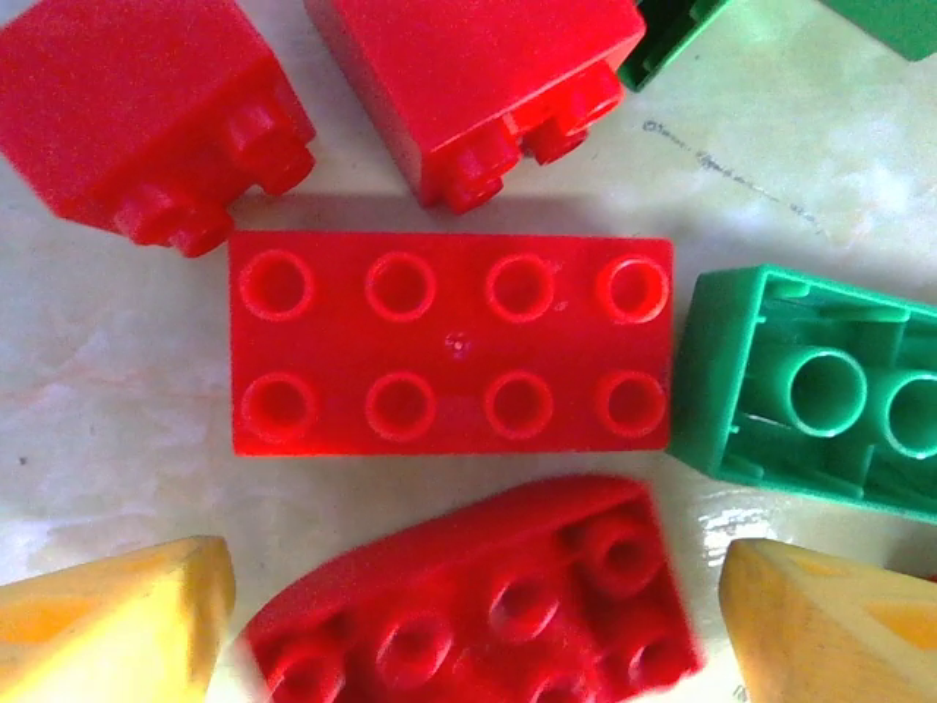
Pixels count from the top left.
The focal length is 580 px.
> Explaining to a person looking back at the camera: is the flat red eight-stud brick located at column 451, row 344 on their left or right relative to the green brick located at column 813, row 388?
Right.
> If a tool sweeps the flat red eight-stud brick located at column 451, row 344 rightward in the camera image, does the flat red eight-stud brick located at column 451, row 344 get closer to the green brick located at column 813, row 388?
Yes.
